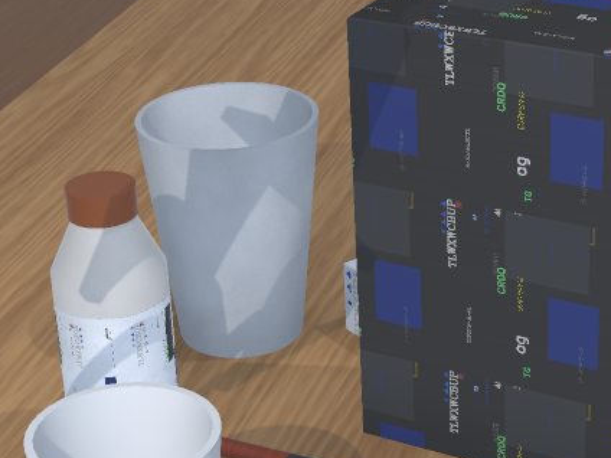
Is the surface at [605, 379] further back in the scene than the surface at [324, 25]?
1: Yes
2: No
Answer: 2
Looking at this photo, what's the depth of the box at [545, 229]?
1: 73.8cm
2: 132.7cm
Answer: 1
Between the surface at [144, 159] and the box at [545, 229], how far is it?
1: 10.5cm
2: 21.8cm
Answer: 2
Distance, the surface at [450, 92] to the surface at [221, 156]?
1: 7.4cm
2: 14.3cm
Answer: 2
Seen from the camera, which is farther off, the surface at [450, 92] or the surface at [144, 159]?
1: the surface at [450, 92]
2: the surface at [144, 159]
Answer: 2
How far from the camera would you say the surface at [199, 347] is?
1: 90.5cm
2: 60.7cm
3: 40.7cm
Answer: 1
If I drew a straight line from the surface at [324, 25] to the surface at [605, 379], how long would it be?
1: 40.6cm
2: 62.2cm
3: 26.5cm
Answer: 2
